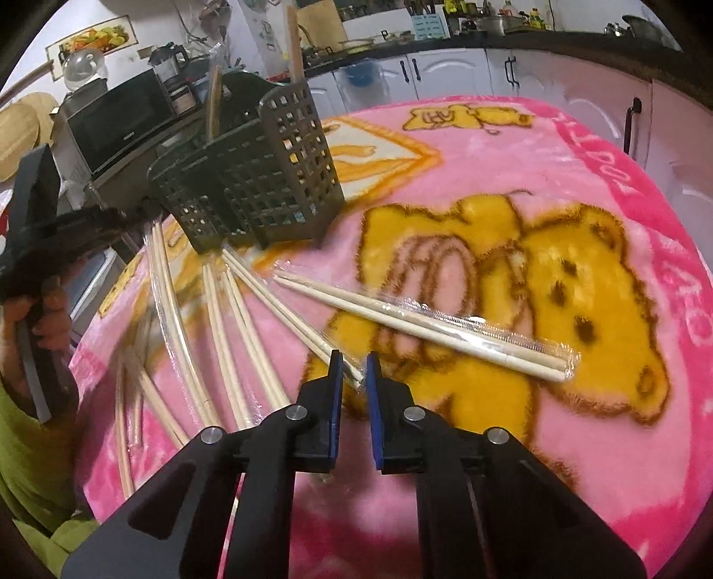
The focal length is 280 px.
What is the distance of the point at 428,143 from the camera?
0.292 metres

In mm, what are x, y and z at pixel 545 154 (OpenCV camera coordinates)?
(208, -150, 215)

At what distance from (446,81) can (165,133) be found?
1316mm

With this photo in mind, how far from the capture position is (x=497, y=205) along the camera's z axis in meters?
0.171

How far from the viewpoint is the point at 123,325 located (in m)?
0.249

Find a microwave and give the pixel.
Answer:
(116, 120)

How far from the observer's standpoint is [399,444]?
0.068 m

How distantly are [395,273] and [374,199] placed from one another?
0.313 feet

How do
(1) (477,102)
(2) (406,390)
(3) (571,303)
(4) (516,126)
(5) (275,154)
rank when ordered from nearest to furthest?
1. (2) (406,390)
2. (3) (571,303)
3. (5) (275,154)
4. (4) (516,126)
5. (1) (477,102)

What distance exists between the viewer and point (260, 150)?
0.524ft

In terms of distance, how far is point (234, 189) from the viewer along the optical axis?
19.4 cm

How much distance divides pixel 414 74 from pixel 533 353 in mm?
1495

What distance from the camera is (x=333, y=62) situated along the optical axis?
107.0 centimetres

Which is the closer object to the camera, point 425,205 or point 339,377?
point 339,377

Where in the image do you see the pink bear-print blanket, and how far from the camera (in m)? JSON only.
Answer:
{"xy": [579, 214], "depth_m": 0.137}

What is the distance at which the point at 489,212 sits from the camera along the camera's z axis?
0.171 m

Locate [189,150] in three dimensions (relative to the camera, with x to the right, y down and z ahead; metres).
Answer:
(-0.189, -0.164, 0.242)

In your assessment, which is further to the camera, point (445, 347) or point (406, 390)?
point (445, 347)

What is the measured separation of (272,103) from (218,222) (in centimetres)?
13.2

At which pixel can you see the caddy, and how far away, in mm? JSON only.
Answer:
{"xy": [259, 178], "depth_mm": 179}
